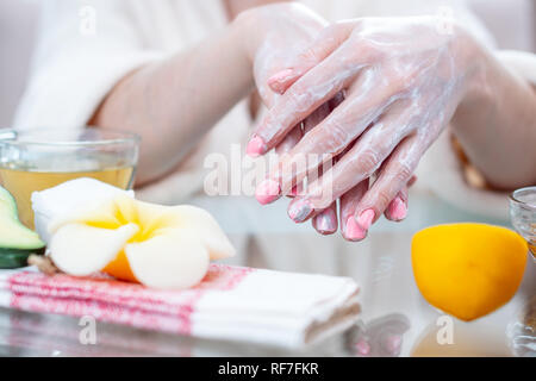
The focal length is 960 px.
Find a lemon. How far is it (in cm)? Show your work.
Position in the image: (468, 267)
Opposite edges: (413, 267), (524, 268)
Span in pixels = sqrt((524 - 413)^2 + (268 - 267)^2) = 111 px
Actual span ≈ 6.5 cm
Depth = focal length * actual span / span in pixels = 960 * 6.5 / 111 = 56.2 cm
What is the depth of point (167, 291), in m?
0.533
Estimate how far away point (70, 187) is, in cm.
58.8
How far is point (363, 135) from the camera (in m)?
0.670
